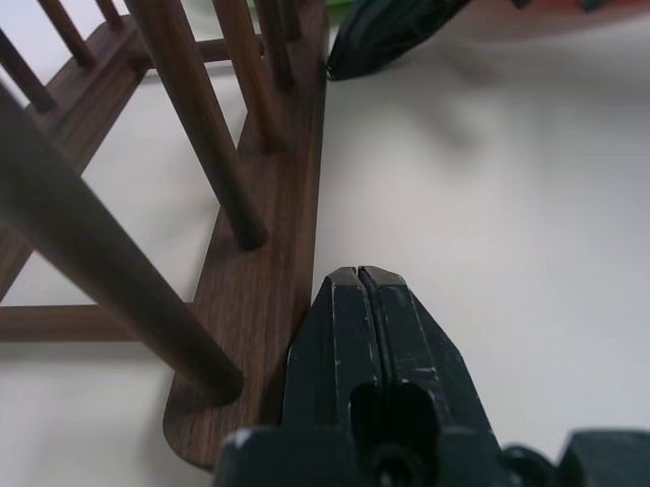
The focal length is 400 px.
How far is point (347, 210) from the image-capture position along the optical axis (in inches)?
5.06

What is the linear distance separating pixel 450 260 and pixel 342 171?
5.0 cm

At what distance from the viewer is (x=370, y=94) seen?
0.547 ft

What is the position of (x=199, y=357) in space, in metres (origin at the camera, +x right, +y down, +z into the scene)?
(-0.020, 0.018, 0.062)

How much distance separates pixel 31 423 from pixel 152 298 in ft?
0.27

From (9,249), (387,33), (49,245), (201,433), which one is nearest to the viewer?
(49,245)

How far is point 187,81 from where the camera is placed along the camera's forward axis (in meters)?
0.07

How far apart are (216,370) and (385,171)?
93mm

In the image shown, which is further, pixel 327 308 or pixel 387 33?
pixel 387 33

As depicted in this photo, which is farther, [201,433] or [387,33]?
[387,33]

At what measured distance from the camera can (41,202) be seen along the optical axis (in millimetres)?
35

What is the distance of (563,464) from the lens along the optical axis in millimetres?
49

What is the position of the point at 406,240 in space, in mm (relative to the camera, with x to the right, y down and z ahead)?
(24, -1, 118)

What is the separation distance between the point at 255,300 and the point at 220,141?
35mm

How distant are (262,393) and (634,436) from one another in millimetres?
57

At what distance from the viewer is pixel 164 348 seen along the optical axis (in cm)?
5.7

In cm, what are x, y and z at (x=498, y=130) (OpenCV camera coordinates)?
(6.3, -4.2, 14.4)

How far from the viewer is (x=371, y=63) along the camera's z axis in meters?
0.17

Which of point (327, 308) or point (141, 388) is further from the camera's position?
point (141, 388)

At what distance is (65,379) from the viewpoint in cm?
10.6

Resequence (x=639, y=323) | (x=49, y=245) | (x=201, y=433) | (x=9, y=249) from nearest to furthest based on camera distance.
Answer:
(x=49, y=245)
(x=201, y=433)
(x=639, y=323)
(x=9, y=249)

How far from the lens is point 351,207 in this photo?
0.13m

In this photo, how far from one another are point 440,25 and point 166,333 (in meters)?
0.16
